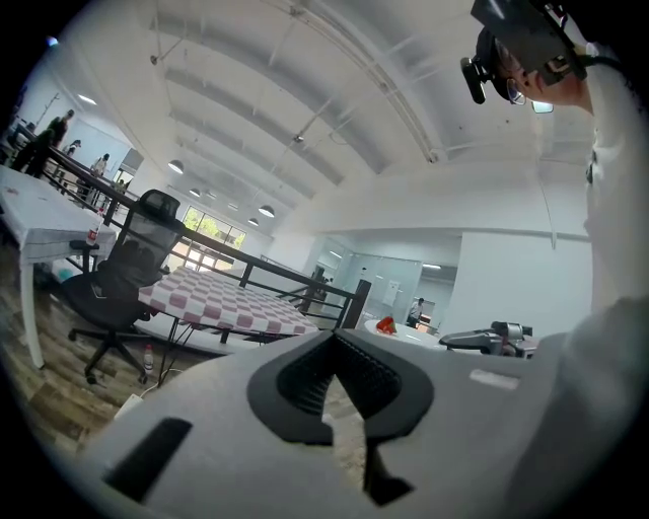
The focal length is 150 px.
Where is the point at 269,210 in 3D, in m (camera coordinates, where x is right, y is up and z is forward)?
(-2.014, 1.669, 4.933)

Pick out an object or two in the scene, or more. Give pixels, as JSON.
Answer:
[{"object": "plate", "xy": [412, 332]}]

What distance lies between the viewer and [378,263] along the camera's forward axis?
5121 millimetres

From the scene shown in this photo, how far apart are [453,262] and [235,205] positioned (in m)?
8.938

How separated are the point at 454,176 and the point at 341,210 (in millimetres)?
2646

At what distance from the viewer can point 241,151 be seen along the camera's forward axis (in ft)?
13.606

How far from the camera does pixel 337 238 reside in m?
5.596

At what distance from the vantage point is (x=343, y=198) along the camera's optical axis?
13.340 feet

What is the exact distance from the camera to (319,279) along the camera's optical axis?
152.93 inches

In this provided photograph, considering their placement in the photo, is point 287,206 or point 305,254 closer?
point 305,254

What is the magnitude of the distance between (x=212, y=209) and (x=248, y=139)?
4.267 meters

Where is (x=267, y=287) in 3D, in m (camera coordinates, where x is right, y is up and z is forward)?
(-0.672, -0.314, 1.614)

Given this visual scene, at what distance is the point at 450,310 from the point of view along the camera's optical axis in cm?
145.5

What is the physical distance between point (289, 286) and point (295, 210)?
4.321m

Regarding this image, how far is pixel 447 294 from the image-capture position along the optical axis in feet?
17.742

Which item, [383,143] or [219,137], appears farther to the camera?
[219,137]

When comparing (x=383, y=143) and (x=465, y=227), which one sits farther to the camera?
(x=383, y=143)

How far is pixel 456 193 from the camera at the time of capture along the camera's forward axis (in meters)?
1.785
